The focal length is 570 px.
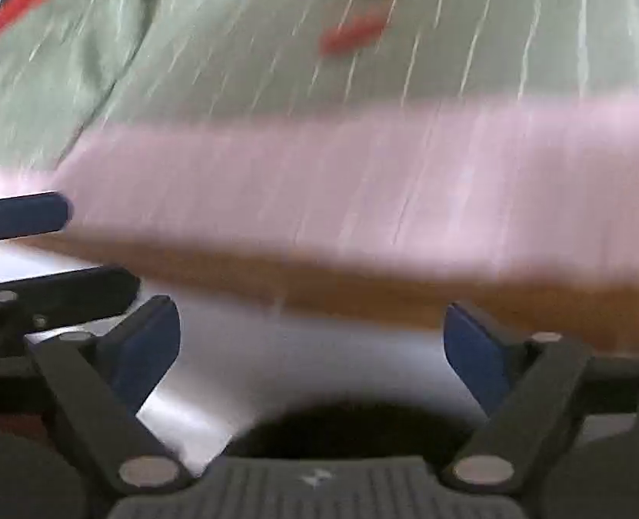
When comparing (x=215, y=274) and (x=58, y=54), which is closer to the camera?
(x=215, y=274)

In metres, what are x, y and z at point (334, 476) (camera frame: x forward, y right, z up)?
(0.060, 0.002, -0.024)

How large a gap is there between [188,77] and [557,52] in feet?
0.75

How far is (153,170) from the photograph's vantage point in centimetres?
30.4

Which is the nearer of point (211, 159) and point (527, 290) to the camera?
point (527, 290)

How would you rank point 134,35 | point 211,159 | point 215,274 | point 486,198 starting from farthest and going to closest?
1. point 134,35
2. point 211,159
3. point 215,274
4. point 486,198

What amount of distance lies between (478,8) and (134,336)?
0.27 m

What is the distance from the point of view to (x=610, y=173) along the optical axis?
0.20m

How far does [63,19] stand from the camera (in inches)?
19.63

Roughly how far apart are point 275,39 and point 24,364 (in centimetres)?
30.1

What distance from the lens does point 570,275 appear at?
185 mm

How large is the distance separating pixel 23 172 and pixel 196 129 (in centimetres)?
14.3

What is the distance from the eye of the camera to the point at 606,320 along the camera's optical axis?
0.587 ft

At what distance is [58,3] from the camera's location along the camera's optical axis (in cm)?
53.3

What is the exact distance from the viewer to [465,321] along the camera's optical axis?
0.12 metres

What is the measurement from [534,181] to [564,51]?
0.08 meters

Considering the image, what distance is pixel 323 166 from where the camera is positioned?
0.26m

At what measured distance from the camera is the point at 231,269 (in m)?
0.25

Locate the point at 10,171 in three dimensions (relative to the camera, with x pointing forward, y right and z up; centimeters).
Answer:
(36.3, -22.1, 5.6)

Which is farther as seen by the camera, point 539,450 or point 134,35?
point 134,35

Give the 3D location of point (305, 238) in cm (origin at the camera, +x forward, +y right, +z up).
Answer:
(23.9, -0.6, 0.9)

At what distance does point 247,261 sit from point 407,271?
0.07 metres

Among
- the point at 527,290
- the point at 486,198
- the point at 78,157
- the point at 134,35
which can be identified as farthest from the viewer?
the point at 134,35
